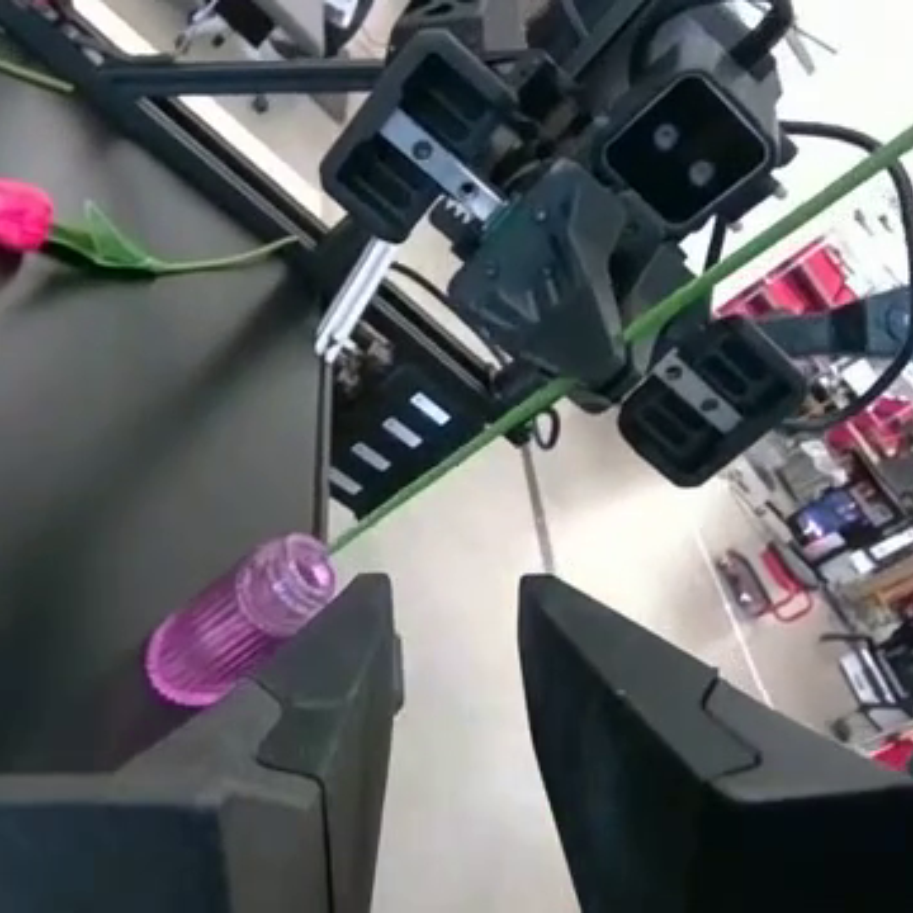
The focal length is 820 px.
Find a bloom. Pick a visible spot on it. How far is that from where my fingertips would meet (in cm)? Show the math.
Where the fingertips would meet: at (461, 608), depth ≈ 11.0 cm
Bloom: at (8, 206), depth ≈ 43.3 cm
Ahead = object depth - fingertip depth = 43.3 - 11.0 = 32.3 cm
Right of the fingertips ≈ -21.0 cm
Down from the fingertips ≈ -15.6 cm
Total distance = √(ahead² + right² + down²) = √(32.3² + (-21.0)² + (-15.6)²) = 41.6 cm
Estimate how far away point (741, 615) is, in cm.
438.6
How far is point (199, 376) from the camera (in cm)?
52.0
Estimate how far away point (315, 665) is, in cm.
7.7
